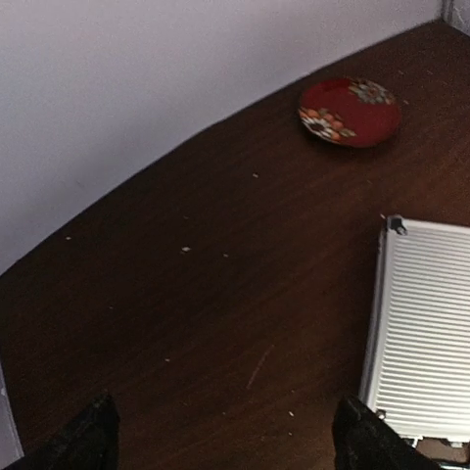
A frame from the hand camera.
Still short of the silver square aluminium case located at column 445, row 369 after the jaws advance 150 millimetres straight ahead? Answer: No.
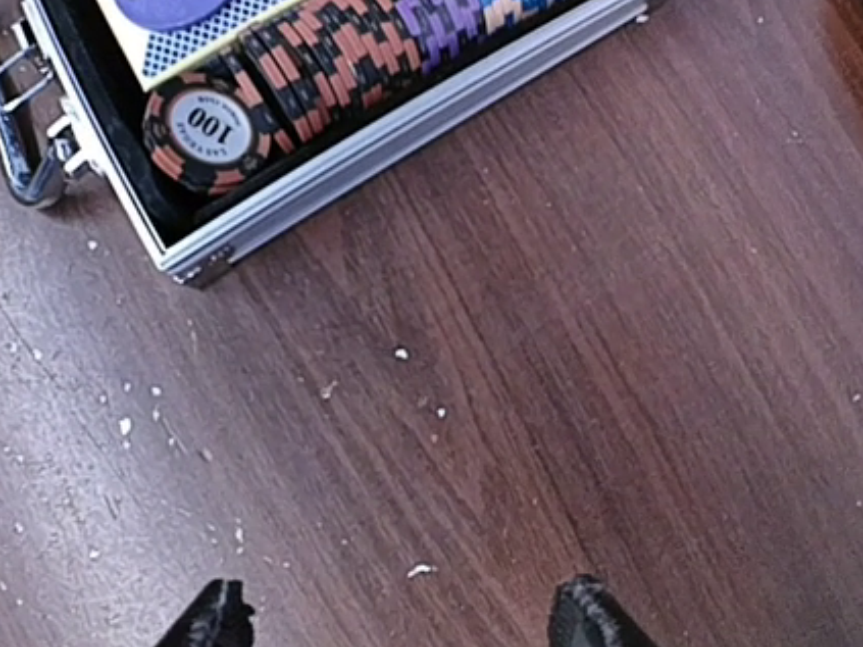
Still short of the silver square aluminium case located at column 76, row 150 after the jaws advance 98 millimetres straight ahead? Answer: Yes.
